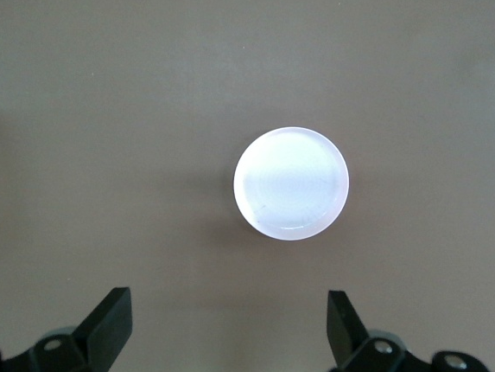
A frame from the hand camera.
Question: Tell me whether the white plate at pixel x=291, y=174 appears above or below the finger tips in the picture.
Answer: Above.

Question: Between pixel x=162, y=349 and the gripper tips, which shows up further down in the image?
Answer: Pixel x=162, y=349.

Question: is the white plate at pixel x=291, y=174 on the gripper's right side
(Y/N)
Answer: Y.

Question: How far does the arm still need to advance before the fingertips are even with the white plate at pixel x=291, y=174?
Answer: 39.1 centimetres.

